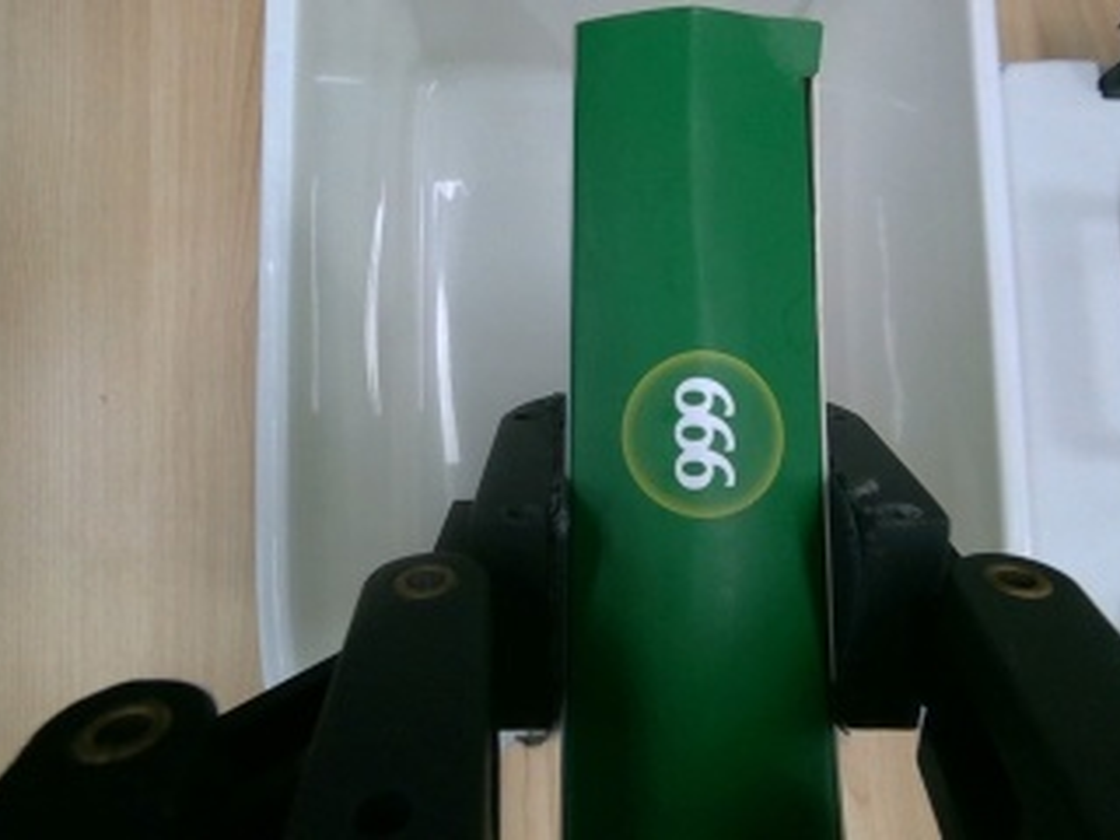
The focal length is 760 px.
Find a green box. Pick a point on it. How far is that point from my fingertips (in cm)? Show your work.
Where the fingertips would meet: at (674, 478), depth: about 11.2 cm
Green box: at (701, 754), depth: about 7.8 cm
Ahead = object depth - fingertip depth = 7.8 - 11.2 = -3.4 cm
Right of the fingertips: about 0.0 cm
Down from the fingertips: about 2.6 cm
Straight-line distance = sqrt(ahead^2 + right^2 + down^2) = sqrt((-3.4)^2 + 0.0^2 + 2.6^2) = 4.3 cm
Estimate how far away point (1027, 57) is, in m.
0.333
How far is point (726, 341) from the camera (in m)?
0.085
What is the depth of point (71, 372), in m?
0.286
